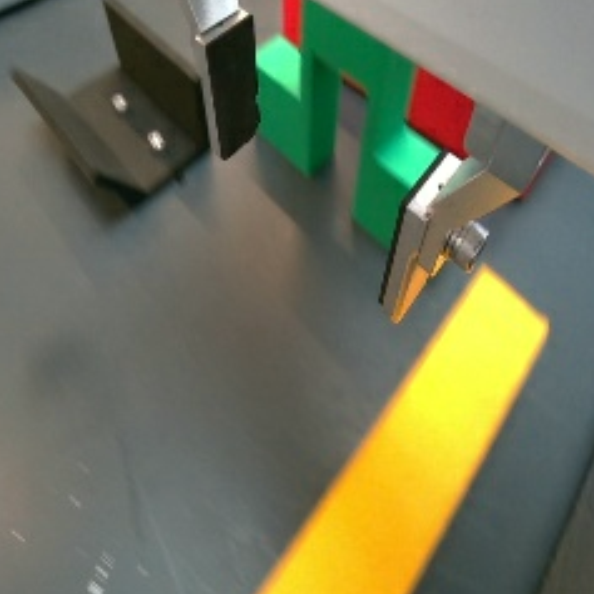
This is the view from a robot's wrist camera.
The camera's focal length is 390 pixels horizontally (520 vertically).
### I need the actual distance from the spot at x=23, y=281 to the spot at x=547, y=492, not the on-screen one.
About 30.7cm

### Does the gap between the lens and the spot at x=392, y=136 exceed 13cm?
Yes

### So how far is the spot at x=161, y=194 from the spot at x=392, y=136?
About 15.9cm

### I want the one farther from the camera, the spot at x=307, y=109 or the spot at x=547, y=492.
The spot at x=307, y=109

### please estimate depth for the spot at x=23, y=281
About 23.9cm

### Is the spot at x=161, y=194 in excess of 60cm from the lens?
No

